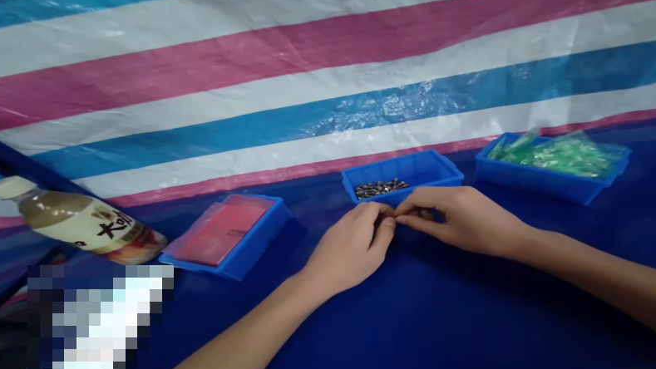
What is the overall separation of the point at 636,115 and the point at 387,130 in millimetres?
417

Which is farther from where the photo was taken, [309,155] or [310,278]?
[309,155]

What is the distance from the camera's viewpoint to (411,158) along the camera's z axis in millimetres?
387

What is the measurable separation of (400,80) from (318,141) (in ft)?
0.612

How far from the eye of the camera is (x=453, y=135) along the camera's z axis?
1.457 feet

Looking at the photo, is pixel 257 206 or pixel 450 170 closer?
pixel 450 170

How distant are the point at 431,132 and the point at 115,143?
1.738 feet

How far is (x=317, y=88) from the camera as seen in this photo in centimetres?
44.9

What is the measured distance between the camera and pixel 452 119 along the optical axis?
0.439 m

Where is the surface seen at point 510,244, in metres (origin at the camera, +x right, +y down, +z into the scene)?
(0.154, 0.066, 0.197)

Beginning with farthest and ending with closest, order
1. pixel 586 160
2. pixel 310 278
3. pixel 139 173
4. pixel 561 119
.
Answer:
pixel 139 173
pixel 561 119
pixel 586 160
pixel 310 278

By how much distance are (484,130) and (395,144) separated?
15.6 centimetres

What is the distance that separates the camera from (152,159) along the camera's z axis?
1.715 feet

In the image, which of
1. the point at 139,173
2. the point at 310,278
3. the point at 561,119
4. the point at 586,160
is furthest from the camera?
the point at 139,173

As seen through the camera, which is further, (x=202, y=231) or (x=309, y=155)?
(x=309, y=155)

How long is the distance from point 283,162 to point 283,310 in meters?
0.349

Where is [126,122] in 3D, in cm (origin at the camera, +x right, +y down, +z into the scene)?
(-30.8, -12.4, 46.8)

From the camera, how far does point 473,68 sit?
0.402 meters

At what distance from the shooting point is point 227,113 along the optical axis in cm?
47.4

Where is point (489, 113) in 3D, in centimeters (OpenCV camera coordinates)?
(27.3, -15.9, 42.4)

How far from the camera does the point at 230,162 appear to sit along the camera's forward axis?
530 mm

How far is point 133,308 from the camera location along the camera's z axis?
341mm

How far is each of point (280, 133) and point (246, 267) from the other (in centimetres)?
30.6
